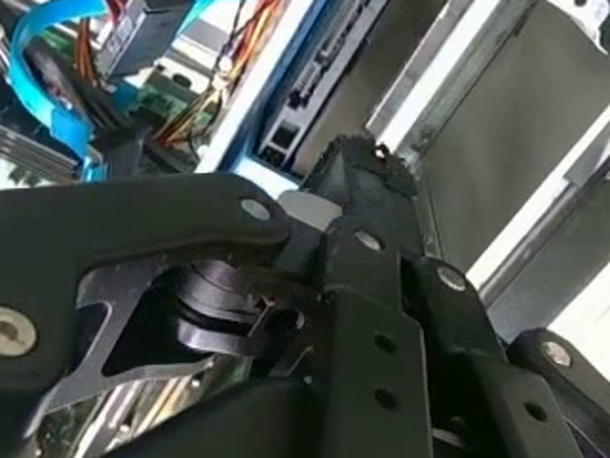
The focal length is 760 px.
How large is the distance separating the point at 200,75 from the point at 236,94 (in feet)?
0.488

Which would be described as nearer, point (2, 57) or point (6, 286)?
point (6, 286)

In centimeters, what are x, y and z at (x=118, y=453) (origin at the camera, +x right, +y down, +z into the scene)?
(-1.7, 2.0, 6.9)

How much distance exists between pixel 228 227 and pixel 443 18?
10.7 centimetres

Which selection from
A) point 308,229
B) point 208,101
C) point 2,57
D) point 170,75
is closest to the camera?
point 308,229

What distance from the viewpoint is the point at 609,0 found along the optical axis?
0.177 meters

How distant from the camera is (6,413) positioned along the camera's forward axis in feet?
0.220

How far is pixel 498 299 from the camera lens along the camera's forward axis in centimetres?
20.7

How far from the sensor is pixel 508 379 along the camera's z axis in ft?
0.322

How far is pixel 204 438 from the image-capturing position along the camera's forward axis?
2.90 inches

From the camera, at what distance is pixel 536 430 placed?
90 millimetres

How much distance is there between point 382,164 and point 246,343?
0.194 ft

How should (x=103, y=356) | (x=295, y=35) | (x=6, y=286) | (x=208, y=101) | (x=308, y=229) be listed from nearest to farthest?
(x=6, y=286) → (x=103, y=356) → (x=308, y=229) → (x=295, y=35) → (x=208, y=101)

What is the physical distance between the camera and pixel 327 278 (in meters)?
0.108

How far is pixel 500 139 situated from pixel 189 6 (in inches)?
6.30

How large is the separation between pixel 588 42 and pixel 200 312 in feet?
0.629

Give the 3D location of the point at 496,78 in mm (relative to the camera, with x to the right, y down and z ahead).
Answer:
(83, -65, 324)

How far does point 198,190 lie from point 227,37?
9.90 inches

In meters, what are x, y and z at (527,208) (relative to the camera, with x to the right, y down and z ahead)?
(0.059, -0.006, 0.199)

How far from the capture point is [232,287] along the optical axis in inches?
4.29

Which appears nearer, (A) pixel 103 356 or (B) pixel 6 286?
(B) pixel 6 286

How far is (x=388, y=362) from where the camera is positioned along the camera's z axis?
8.8 centimetres

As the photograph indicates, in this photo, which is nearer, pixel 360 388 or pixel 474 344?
pixel 360 388
